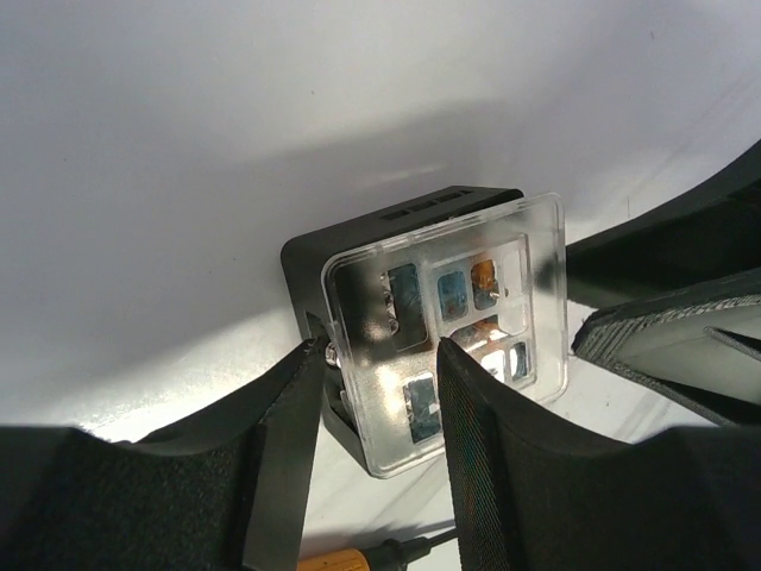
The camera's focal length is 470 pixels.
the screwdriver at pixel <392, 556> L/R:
right
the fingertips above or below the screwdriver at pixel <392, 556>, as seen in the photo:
above
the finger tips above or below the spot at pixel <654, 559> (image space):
above
